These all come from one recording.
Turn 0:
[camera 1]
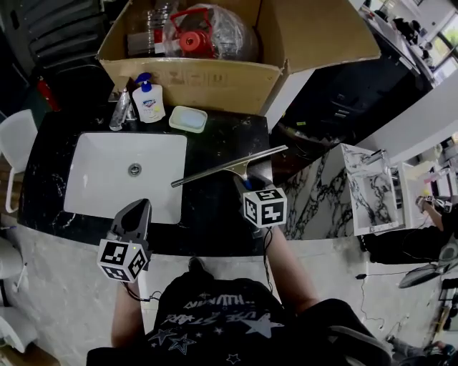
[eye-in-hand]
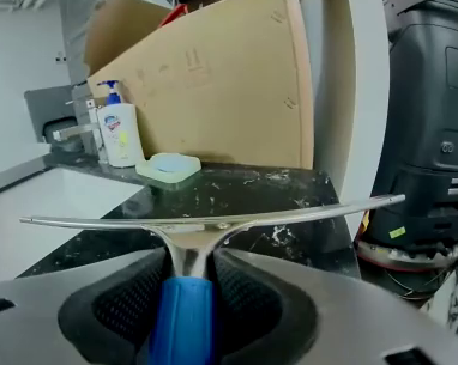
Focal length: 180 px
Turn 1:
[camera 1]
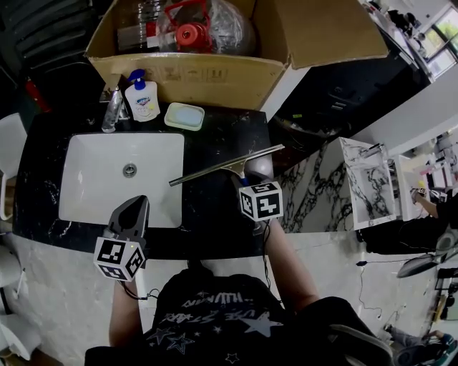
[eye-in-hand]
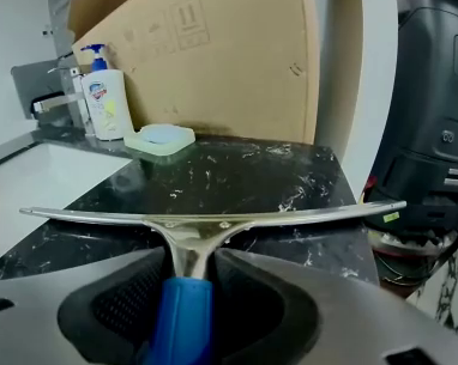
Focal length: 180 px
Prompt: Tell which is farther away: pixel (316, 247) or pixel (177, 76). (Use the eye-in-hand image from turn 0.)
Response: pixel (177, 76)

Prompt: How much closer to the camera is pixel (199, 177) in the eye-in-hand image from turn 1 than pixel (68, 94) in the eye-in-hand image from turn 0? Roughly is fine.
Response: 1313 mm

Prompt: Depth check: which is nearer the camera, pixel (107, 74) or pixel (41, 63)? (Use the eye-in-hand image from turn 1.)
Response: pixel (107, 74)

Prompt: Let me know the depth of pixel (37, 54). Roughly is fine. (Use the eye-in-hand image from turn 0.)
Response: 1072 mm

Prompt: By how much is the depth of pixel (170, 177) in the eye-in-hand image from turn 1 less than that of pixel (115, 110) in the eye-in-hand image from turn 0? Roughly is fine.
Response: 89 mm

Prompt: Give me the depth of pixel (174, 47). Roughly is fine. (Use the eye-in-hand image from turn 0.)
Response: 240 mm

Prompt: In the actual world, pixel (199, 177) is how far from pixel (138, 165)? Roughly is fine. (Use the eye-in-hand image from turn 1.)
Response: 100 mm

